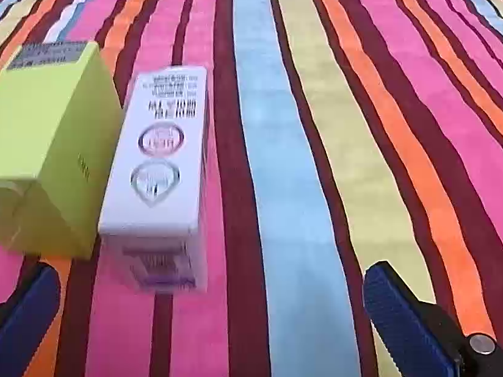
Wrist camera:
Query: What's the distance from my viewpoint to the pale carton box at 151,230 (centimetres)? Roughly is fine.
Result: 10 centimetres
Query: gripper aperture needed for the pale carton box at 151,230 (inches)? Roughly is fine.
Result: 1 inch
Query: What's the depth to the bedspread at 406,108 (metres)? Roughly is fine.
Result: 0.20 metres
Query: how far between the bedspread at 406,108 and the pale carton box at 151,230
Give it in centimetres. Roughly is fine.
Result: 17 centimetres
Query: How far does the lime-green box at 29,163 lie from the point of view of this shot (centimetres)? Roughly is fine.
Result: 11 centimetres
